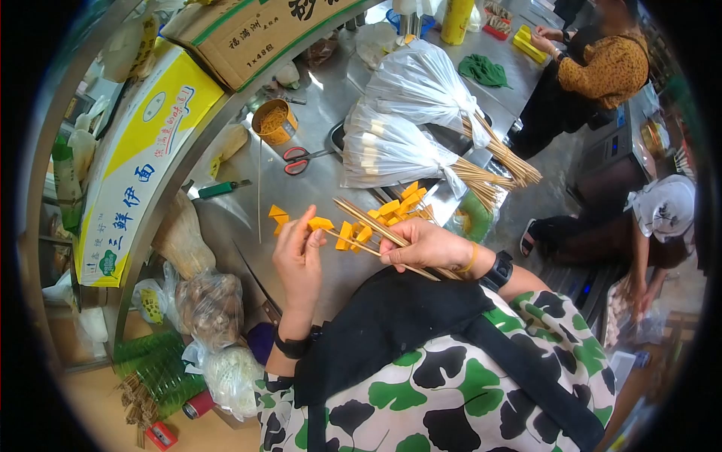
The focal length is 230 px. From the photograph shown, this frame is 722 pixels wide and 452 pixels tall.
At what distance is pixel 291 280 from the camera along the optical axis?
28.1cm

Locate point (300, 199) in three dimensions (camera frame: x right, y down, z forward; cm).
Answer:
(-15.6, -5.5, 58.4)

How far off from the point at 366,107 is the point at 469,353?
1.481 feet

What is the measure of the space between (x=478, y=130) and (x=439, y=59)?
166 millimetres

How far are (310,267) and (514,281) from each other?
288mm

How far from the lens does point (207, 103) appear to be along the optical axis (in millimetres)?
300

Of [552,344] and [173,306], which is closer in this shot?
[552,344]

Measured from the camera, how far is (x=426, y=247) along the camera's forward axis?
280 millimetres

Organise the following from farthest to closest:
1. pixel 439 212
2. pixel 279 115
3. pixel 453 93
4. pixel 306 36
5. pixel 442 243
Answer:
pixel 279 115 > pixel 439 212 > pixel 453 93 > pixel 306 36 > pixel 442 243

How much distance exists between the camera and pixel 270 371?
0.290 metres

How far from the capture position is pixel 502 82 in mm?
582

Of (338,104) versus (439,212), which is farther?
(338,104)

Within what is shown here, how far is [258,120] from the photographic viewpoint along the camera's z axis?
58.5 centimetres

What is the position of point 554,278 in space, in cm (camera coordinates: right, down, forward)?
(111.9, 33.3, 93.9)

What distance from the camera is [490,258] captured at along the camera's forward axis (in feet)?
0.901

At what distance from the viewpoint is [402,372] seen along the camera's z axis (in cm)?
17.9

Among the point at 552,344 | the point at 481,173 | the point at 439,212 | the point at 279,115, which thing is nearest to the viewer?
the point at 552,344

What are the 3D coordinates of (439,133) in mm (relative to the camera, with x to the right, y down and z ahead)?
(228, -252, 599)

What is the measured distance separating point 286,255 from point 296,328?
107 mm

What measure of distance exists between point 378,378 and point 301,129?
659mm

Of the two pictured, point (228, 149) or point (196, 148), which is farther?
point (228, 149)

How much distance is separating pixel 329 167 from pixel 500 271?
47.4 centimetres

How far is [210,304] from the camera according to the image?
453 millimetres
